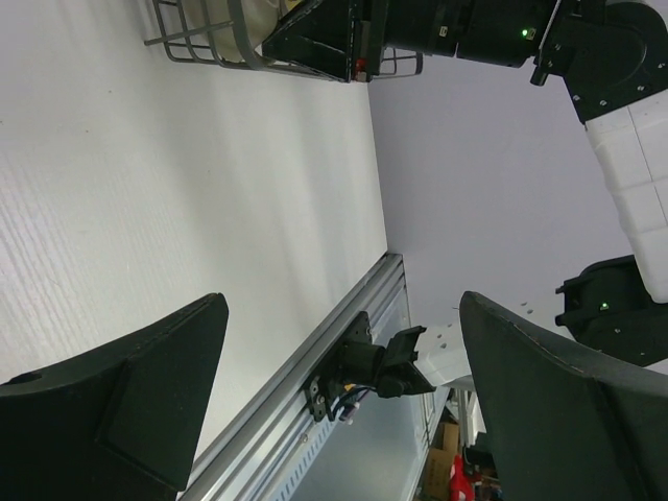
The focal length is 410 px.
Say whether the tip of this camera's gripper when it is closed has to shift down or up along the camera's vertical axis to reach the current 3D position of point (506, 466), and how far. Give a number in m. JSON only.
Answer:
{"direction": "down", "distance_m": 0.038}

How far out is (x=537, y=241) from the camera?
0.73 m

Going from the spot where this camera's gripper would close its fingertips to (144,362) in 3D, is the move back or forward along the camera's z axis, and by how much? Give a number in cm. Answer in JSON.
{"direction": "back", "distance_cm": 6.0}

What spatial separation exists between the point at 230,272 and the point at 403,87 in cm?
49.7

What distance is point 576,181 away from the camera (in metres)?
0.67

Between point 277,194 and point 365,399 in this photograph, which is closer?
point 277,194

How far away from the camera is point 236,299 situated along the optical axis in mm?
423

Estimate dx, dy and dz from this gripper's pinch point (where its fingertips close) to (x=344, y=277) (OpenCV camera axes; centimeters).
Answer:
(0.8, 2.2, 49.5)

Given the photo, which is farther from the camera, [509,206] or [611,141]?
[509,206]

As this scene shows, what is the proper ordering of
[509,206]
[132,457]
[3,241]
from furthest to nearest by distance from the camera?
[509,206] → [3,241] → [132,457]

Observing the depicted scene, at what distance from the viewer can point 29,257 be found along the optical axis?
0.25m

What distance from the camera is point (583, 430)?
0.07 meters

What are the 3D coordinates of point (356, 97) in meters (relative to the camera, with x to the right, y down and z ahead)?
(0.028, -0.248, 0.657)

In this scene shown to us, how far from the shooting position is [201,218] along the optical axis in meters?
0.38

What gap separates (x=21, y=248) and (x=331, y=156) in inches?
16.23

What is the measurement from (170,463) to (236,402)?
0.35m

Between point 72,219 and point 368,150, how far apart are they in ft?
1.70

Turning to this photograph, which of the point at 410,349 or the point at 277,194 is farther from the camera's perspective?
the point at 410,349

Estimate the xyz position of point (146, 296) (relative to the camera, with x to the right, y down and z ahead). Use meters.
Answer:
(-0.156, 0.037, 0.329)

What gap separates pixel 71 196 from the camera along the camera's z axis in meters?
0.27

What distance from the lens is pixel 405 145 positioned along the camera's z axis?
0.76 meters

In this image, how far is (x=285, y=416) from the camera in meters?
0.51

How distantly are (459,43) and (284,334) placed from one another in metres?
0.36

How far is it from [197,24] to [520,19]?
24.1 cm

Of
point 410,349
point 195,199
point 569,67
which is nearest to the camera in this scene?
point 569,67

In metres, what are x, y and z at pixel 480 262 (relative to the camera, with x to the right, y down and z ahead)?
(0.276, 0.022, 0.796)

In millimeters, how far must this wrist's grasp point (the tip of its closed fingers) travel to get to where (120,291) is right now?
232
